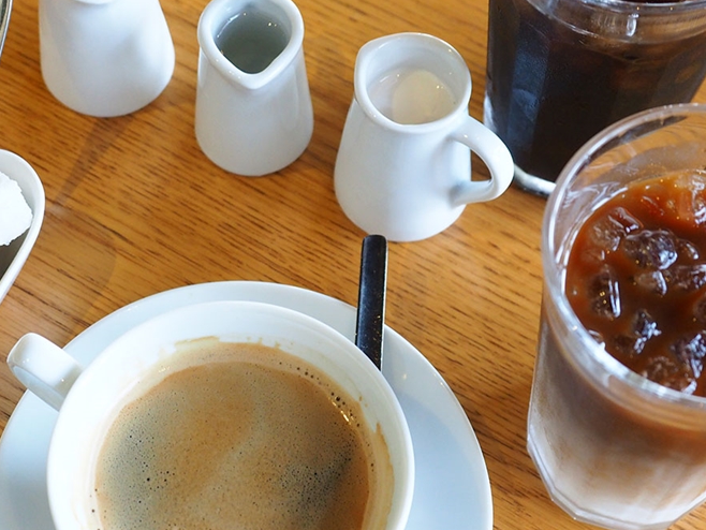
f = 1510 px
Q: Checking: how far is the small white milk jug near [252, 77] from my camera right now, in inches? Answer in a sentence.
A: Along the camera's viewing axis, the small white milk jug near [252, 77] is 17.9 in out.
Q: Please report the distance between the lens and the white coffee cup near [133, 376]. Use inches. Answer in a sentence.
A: From the lens, the white coffee cup near [133, 376] is about 17.4 in away.
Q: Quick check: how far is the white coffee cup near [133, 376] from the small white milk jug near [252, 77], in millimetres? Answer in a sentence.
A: The distance of the white coffee cup near [133, 376] from the small white milk jug near [252, 77] is about 96 mm.
